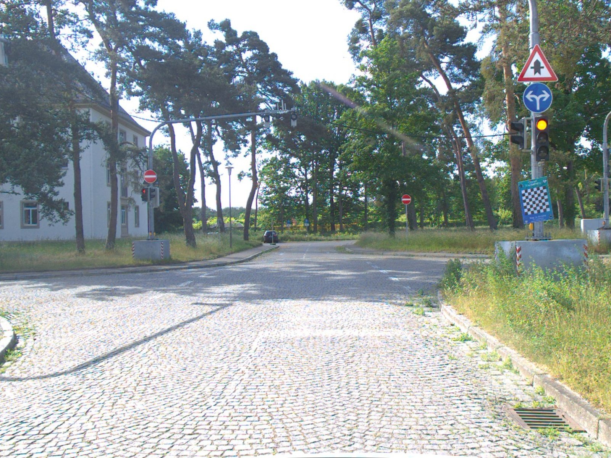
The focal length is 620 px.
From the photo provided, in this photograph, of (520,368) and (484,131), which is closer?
(520,368)

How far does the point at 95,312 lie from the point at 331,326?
19.4ft

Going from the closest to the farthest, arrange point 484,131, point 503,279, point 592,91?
1. point 503,279
2. point 484,131
3. point 592,91

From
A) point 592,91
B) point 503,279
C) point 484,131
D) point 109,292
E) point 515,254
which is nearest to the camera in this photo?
point 503,279

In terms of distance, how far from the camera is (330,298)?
525 inches

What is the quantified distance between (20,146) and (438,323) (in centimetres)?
2244

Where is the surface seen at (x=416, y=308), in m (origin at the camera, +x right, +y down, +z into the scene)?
(2.07, 1.43, 11.45)

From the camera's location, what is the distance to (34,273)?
24.8 meters

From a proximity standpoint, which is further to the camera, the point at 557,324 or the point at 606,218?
the point at 606,218

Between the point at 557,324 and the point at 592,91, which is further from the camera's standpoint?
the point at 592,91

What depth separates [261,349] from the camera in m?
7.85

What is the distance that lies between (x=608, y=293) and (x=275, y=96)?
51970 mm

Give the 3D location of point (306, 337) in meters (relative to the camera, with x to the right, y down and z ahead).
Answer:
(0.01, 1.45, 8.66)

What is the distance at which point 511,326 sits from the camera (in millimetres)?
7951

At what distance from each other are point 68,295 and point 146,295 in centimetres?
236

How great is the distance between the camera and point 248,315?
437 inches

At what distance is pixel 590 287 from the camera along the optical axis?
10165 millimetres

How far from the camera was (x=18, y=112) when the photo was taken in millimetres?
27149

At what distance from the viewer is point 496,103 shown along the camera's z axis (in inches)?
1307

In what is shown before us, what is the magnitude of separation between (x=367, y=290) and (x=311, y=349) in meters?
7.09

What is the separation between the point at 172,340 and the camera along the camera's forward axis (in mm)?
9001

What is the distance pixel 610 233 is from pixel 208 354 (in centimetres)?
2669

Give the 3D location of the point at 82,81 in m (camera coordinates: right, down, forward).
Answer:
(-10.18, -6.45, 28.68)
